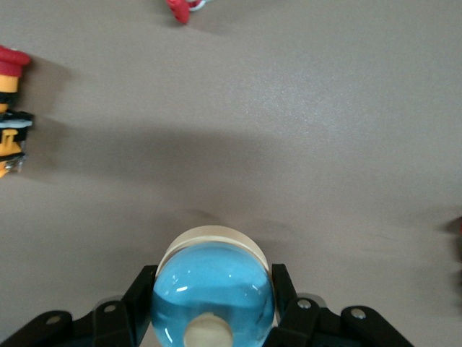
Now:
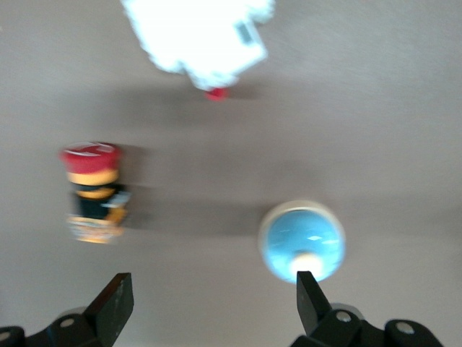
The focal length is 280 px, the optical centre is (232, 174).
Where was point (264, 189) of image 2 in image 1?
[209, 151]
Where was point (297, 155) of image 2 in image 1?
[256, 115]
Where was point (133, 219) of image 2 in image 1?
[25, 163]
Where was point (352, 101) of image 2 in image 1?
[327, 63]
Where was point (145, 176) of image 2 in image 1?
[59, 105]
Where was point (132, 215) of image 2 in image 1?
[25, 156]
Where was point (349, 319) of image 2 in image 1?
on the gripper
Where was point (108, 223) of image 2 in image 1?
out of view
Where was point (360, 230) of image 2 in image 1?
[315, 224]
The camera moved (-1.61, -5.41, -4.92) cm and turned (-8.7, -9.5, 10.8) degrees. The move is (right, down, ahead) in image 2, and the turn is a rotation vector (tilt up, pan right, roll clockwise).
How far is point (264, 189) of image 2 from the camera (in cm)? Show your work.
Match in image 1: (209, 151)
Lens distortion: small
Without the rotation = (209, 151) rotated by (8.7, 9.5, -10.8) degrees = (247, 108)
Parallax in y = 108 - 189 = -81 px
Pixels from centre = 108 - 174 = -66 px
Depth = (focal length * move down - pixels from centre * move ahead) / parallax = (280 * (-5.41) - (-66) * (-4.92)) / (-81) = (-1514.8 - 324.72) / (-81) = -1839.52 / (-81) = 22.7 cm
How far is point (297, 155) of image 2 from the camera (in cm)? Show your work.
Match in image 1: (256, 115)
Lens distortion: small
Without the rotation = (256, 115) rotated by (8.7, 9.5, -10.8) degrees = (289, 58)
Parallax in y = 58 - 155 = -97 px
Pixels from centre = 58 - 174 = -116 px
Depth = (focal length * move down - pixels from centre * move ahead) / parallax = (280 * (-5.41) - (-116) * (-4.92)) / (-97) = (-1514.8 - 570.72) / (-97) = -2085.52 / (-97) = 21.5 cm
